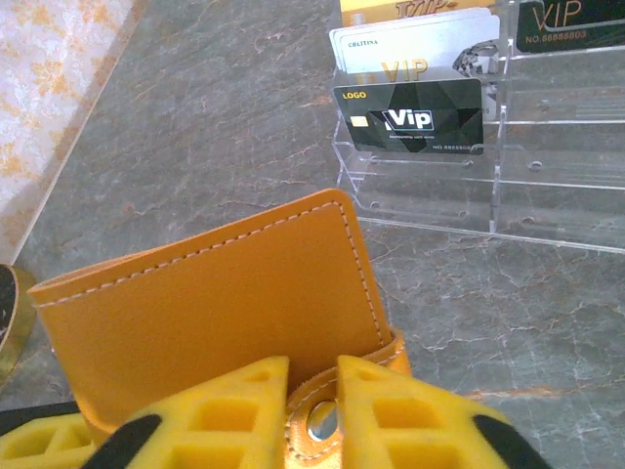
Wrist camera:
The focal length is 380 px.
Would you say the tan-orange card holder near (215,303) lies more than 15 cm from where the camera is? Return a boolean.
False
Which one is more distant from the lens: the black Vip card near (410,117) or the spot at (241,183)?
spot at (241,183)
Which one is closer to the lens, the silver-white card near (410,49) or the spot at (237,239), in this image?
spot at (237,239)
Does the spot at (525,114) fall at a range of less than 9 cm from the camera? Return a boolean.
False
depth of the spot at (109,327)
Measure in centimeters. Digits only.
8.1
